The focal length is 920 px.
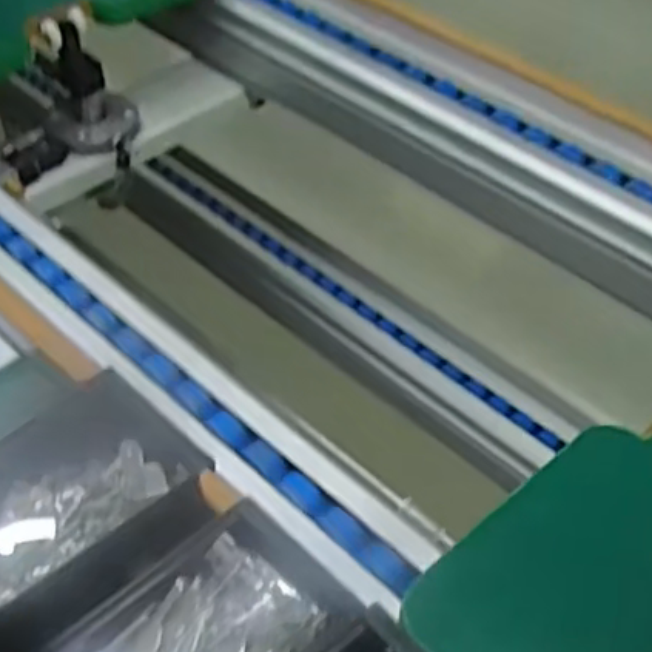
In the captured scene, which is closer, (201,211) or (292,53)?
(292,53)

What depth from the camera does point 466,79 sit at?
37.30 inches

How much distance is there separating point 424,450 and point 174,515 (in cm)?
79.3

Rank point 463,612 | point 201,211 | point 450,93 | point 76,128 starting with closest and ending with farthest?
1. point 463,612
2. point 450,93
3. point 76,128
4. point 201,211

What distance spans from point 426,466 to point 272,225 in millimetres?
410

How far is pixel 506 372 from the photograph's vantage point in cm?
116.3

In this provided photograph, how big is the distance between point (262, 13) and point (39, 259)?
0.44m

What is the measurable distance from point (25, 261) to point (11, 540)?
0.30 meters

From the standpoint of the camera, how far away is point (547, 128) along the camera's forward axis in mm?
894

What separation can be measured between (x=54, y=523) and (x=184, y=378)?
0.490 ft

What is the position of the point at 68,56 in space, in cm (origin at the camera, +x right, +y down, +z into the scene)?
(-26.5, -27.1, 100.2)

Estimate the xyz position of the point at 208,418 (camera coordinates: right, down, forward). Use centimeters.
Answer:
(-7.9, 6.4, 62.2)

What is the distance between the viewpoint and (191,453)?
0.54 m

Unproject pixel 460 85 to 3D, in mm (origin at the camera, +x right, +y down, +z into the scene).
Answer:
(132, -230, 946)

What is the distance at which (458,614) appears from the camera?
494 mm

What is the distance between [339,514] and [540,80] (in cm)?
54.0

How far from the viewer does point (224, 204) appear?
1378 mm

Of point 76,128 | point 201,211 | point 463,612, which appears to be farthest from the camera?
point 201,211

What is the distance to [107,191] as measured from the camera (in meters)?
1.07

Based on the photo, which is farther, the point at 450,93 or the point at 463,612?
the point at 450,93

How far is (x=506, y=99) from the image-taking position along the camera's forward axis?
36.32 inches

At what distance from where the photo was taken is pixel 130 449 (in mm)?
582

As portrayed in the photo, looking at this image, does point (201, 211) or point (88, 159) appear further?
point (201, 211)
